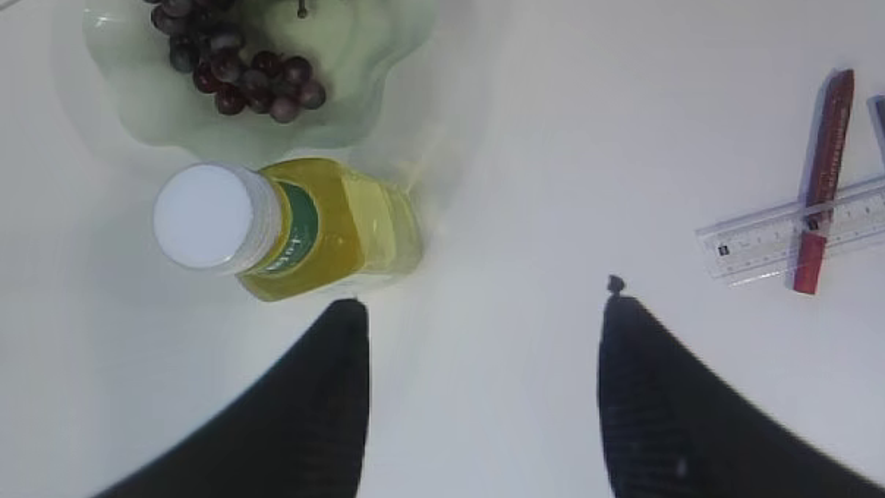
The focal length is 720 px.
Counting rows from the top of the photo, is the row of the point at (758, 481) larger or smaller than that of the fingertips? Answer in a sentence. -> The row number is larger for the point at (758, 481).
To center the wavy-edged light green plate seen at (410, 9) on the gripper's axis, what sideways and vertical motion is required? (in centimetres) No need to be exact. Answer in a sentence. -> Move 4 cm left and 0 cm up to align with the wavy-edged light green plate seen at (410, 9).
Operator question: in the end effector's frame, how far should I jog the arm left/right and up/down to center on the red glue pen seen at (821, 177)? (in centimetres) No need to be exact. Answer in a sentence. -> The sideways and vertical offset from the gripper's axis to the red glue pen seen at (821, 177) is 20 cm right and 8 cm down.
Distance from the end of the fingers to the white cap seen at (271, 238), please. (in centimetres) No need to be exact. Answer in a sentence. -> It's 17 cm.
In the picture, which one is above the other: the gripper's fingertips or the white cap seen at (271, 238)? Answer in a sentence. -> In the picture, the white cap seen at (271, 238) is above the gripper's fingertips.
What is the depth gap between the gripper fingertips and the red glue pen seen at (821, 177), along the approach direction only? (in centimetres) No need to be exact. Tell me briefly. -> The red glue pen seen at (821, 177): 28 cm.
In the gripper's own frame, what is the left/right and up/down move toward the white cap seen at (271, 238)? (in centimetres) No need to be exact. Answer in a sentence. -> The alignment correction needed for the white cap seen at (271, 238) in the gripper's frame is 8 cm left and 5 cm down.
